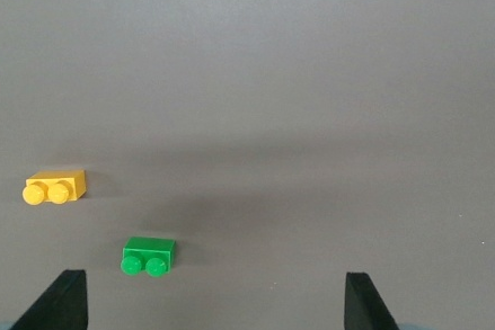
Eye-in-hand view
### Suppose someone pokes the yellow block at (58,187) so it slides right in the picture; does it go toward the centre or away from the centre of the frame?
toward the centre

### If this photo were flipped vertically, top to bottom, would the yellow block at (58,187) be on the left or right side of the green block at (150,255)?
left

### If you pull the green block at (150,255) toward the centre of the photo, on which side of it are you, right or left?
right

